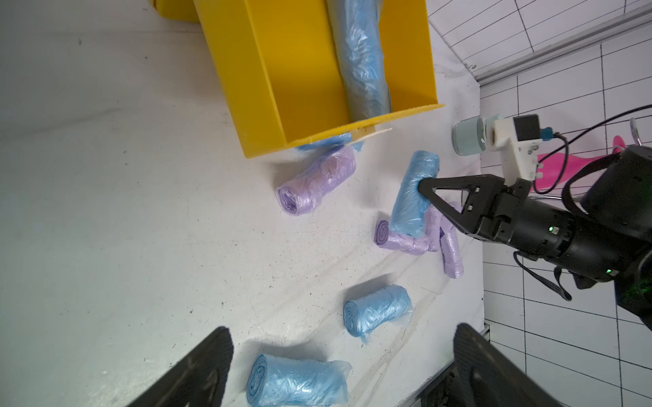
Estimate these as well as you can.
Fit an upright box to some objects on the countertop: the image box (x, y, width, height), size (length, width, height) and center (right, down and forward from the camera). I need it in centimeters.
- purple plastic bag roll: [276, 145, 80, 71], [9.9, 3.5, 3.7], [-0.9, -2.8, 26.3] cm

